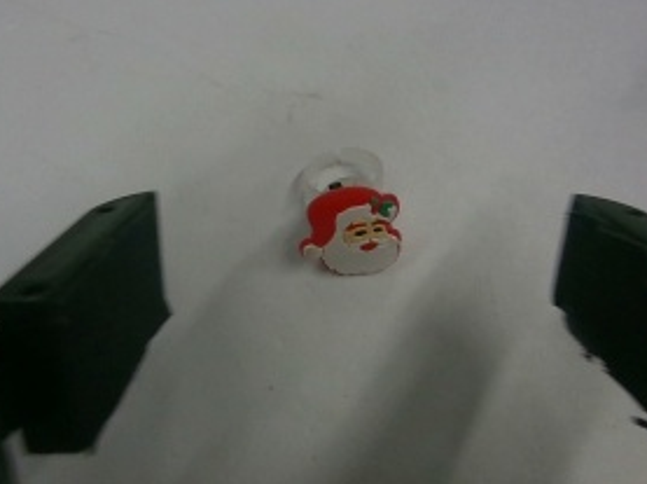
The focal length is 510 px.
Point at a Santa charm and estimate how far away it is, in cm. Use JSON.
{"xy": [351, 242], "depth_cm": 11.2}
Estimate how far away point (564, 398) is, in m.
0.112
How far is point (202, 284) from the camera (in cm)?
11.9
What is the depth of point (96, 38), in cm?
15.4
